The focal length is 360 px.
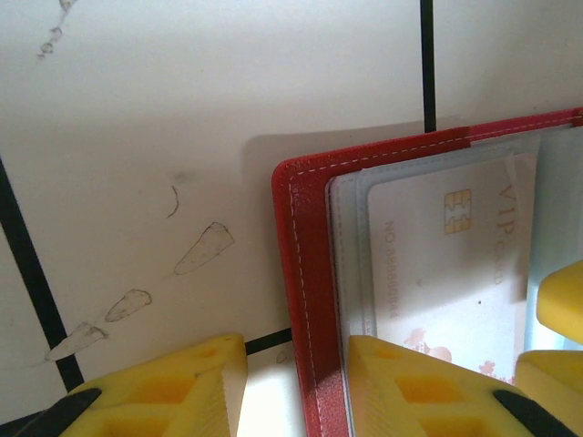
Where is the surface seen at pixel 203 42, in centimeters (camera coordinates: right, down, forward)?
(-1.8, -3.7, 7.4)

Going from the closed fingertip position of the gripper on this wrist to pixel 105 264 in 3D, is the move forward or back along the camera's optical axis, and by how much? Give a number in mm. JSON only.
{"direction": "back", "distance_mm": 17}

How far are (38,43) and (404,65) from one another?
3.11 inches

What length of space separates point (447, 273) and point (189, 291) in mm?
70

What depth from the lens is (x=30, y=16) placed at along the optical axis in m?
0.063

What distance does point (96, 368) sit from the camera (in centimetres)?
8.1

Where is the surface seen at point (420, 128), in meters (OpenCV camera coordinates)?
(0.035, -0.025, 0.097)

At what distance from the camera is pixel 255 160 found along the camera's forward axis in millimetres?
83

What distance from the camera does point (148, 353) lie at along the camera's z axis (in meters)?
0.085

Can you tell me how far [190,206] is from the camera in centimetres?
8.0

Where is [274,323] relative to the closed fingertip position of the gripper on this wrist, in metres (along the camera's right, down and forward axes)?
(-0.005, -0.007, 0.001)

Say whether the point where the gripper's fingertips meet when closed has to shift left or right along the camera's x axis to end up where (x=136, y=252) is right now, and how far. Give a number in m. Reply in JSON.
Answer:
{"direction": "left", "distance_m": 0.035}

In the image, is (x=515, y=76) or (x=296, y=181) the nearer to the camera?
(x=296, y=181)

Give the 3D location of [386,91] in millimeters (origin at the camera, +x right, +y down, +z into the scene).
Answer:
(25, -33, 91)

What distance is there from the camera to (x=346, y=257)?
0.287 feet

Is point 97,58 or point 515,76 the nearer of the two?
point 97,58

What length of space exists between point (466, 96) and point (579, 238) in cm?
6.4

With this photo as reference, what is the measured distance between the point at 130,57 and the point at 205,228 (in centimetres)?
3.8

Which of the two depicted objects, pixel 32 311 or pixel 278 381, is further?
pixel 278 381

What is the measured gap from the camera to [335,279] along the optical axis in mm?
89

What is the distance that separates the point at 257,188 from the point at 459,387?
0.188 feet

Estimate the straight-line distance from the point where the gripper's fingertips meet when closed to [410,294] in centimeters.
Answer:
3.4

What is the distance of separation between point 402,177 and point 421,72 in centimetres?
2.9

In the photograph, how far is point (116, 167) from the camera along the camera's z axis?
0.241 feet

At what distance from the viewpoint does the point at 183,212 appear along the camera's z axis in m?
0.080
